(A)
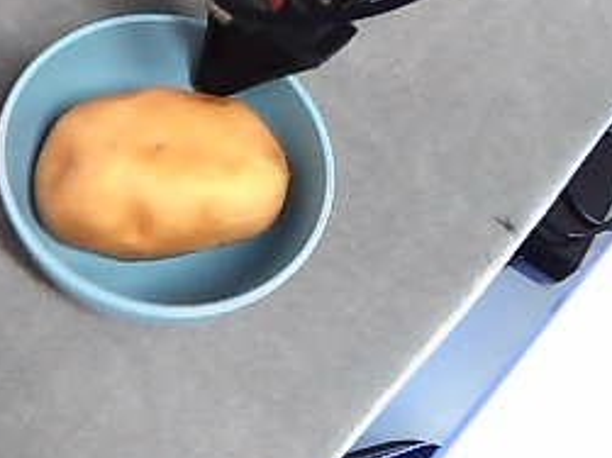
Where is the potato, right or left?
left
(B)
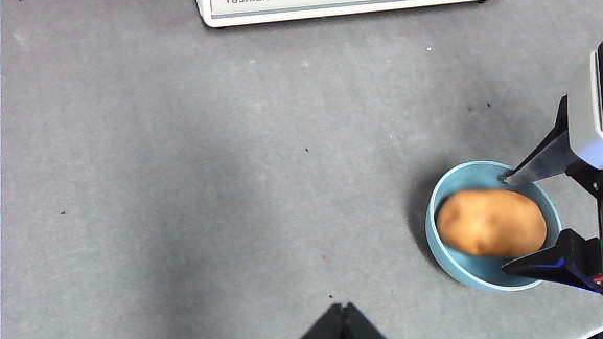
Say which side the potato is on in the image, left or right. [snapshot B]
right
